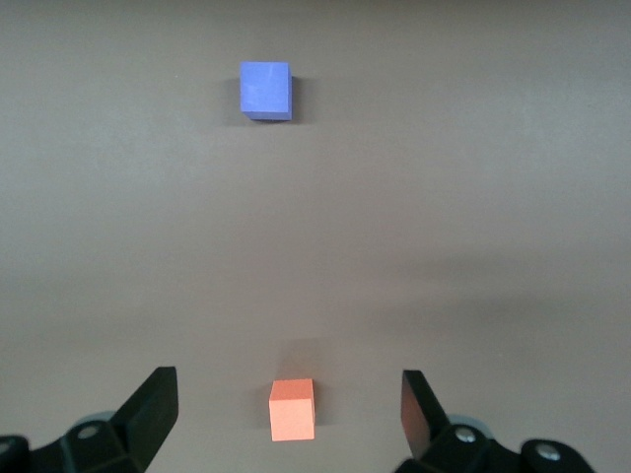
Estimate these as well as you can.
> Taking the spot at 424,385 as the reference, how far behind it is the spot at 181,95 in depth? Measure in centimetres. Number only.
39.4
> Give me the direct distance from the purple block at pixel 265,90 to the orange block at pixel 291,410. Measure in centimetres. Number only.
43.5
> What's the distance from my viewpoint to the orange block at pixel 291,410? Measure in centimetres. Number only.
54.0
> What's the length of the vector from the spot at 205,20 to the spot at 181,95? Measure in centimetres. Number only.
10.4
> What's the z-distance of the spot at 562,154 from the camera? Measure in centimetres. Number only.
54.1
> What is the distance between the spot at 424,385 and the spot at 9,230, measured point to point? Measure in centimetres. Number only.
64.9
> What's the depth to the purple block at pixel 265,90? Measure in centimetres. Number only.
47.2
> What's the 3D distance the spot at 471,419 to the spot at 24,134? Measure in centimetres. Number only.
79.4
